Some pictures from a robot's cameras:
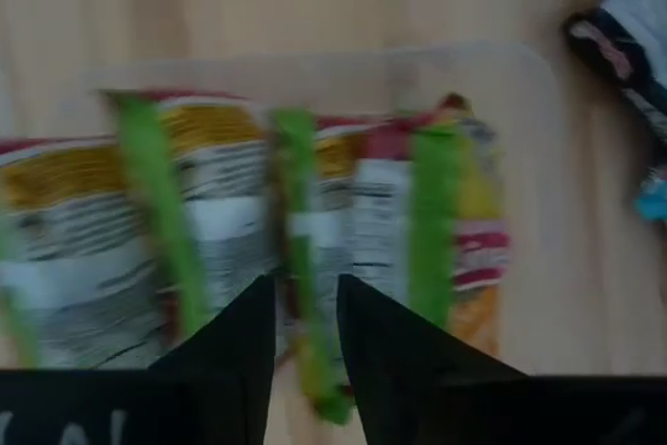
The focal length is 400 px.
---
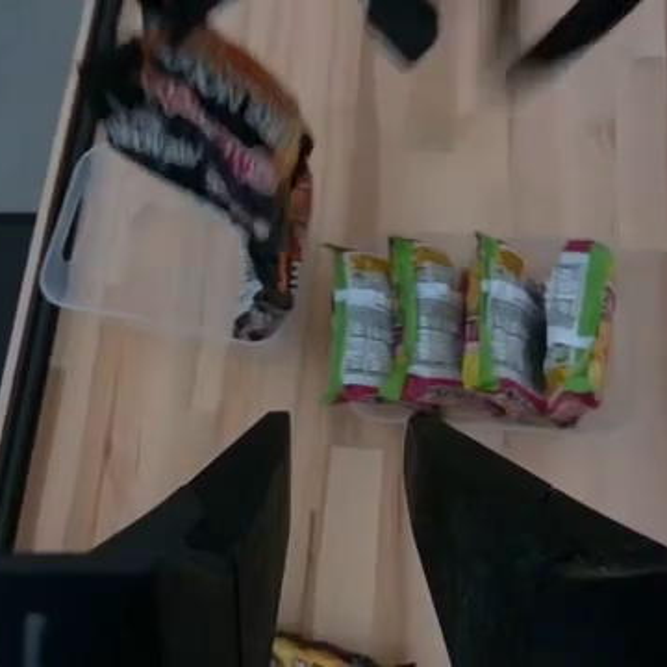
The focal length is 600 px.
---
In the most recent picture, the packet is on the right.
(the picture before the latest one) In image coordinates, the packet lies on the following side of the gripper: left.
